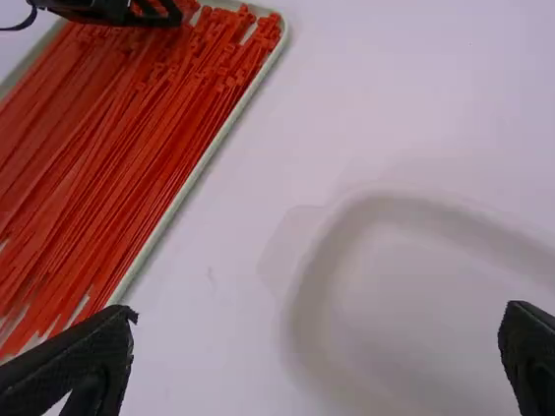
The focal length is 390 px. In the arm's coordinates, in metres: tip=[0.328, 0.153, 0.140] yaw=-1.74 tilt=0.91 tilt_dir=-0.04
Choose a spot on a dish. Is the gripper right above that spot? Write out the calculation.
Dish: pixel (443, 269)
Where the gripper would land: (364, 351)
Error right in the picture ~ 0.056 m
Error up in the picture ~ 0.050 m
Picture right, in the arm's axes = (cos(yaw), sin(yaw)) = (cos(-1.74), sin(-1.74)) = (-0.168, -0.986)
Picture up, in the arm's axes = (-sin(yaw), cos(yaw)) = (0.986, -0.168)
Move = error right * picture right + error up * picture up = 0.056 * (-0.168, -0.986) + 0.050 * (0.986, -0.168) = (0.040, -0.064) m
Goal = tip + move = (0.328, 0.153) + (0.040, -0.064) = (0.368, 0.089) m
Distance to move = sqrt(0.040**2 + (-0.064)**2) = 0.075 m
Lined up (within 0.02 m)? 0.075 >= 0.02, so no
